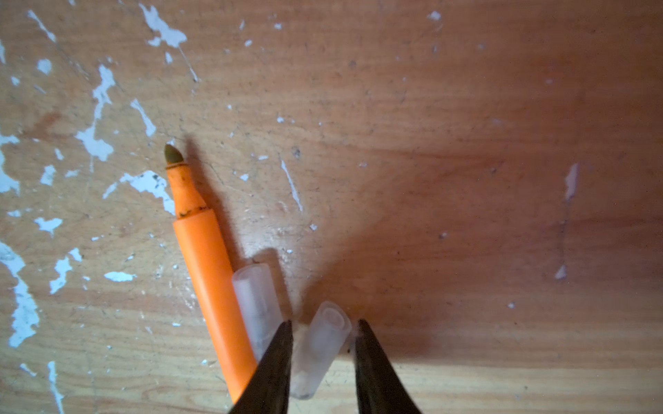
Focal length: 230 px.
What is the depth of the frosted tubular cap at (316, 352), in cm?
9.7
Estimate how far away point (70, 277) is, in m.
0.115
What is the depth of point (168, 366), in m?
0.118
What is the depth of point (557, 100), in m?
0.081
